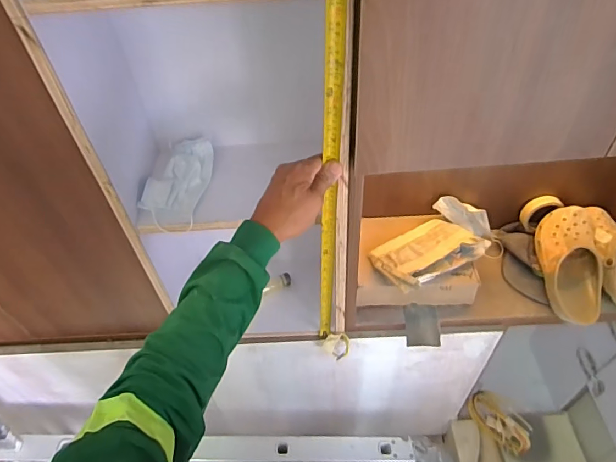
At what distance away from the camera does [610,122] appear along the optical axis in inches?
22.34

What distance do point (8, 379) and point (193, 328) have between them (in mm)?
863

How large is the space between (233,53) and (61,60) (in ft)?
0.874

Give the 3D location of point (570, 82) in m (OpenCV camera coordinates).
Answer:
(0.309, -0.176, 0.520)

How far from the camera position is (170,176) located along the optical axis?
754 millimetres

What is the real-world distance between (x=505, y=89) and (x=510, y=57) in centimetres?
4.0

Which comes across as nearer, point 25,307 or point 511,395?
point 25,307

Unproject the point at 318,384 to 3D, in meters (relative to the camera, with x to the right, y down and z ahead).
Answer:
(0.028, 0.396, 1.137)

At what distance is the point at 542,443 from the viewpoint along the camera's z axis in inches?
53.49

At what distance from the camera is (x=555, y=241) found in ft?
3.227

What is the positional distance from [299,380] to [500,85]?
0.859m

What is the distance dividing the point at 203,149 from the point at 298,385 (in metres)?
0.683

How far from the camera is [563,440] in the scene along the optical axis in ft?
4.326

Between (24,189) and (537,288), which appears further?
(537,288)

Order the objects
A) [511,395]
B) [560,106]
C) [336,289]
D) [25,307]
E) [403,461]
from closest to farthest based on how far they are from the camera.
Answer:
[560,106] → [336,289] → [25,307] → [403,461] → [511,395]

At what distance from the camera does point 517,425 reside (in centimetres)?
122.2

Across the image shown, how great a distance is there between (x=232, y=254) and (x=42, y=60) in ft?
1.005

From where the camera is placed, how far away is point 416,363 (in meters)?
1.104

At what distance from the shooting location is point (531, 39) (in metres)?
0.475

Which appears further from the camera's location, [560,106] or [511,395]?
[511,395]

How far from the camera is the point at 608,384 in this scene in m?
1.151

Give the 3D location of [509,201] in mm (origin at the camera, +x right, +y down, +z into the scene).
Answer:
(483, -72, 1060)

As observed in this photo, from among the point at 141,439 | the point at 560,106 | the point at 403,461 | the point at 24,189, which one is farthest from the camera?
the point at 403,461
